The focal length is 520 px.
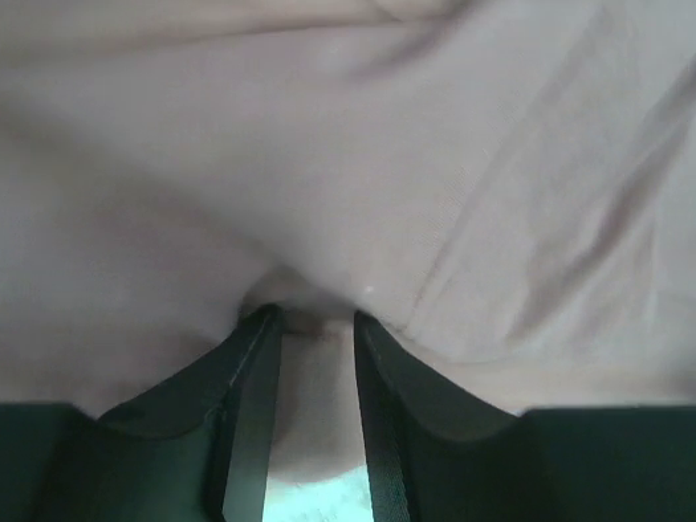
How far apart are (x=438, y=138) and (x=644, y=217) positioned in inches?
3.61

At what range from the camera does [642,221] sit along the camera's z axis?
0.184 meters

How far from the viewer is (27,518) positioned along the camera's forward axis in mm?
29

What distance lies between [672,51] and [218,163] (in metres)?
0.142

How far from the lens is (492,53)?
13.5 centimetres

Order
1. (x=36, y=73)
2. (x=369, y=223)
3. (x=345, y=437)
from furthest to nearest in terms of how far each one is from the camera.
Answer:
(x=345, y=437), (x=369, y=223), (x=36, y=73)

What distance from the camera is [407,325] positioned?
15.6cm

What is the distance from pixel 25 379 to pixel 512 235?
0.454 ft

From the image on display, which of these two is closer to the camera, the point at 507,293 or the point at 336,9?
the point at 336,9

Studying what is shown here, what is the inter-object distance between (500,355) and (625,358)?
0.212 ft

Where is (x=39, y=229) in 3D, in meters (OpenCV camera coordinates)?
(-0.067, -0.007, 0.108)

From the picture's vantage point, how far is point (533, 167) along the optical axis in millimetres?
155

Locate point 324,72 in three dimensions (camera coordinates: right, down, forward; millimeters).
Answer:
(-6, -43, 118)

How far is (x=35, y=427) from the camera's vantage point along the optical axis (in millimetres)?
32

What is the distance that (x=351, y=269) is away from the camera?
140 mm

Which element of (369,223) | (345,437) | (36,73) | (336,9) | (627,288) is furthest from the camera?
(627,288)

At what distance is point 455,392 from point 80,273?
86 mm

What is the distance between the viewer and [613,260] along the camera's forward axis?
0.596 ft

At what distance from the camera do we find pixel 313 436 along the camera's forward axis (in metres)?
0.159

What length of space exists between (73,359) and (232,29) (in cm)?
8.5

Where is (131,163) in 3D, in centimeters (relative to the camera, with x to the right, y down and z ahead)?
(-4.6, -2.1, 10.8)

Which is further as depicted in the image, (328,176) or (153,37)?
(328,176)

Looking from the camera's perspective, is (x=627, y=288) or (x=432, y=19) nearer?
(x=432, y=19)
